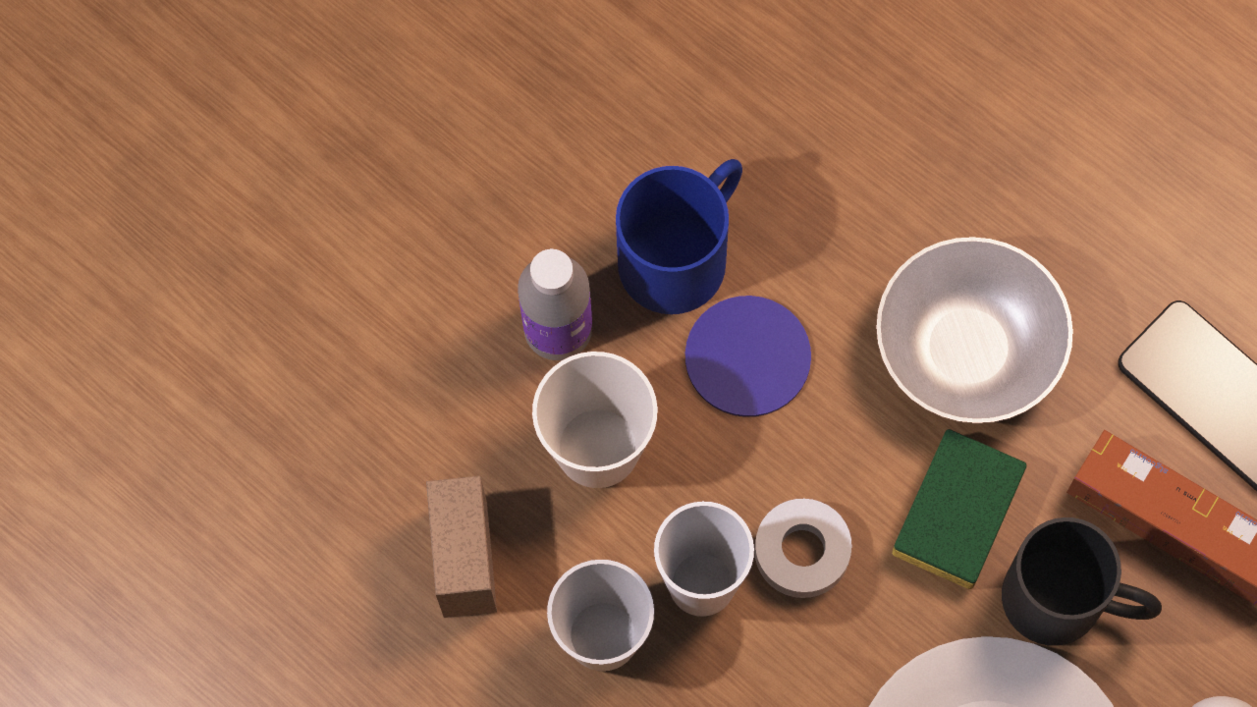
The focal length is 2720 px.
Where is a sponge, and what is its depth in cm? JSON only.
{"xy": [958, 509], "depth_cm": 198.0}
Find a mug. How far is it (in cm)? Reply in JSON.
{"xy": [675, 236], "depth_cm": 207.1}
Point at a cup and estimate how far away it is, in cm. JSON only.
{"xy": [703, 556], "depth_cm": 199.3}
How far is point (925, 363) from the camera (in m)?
2.036
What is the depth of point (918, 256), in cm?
202.0
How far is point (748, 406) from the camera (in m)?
2.028
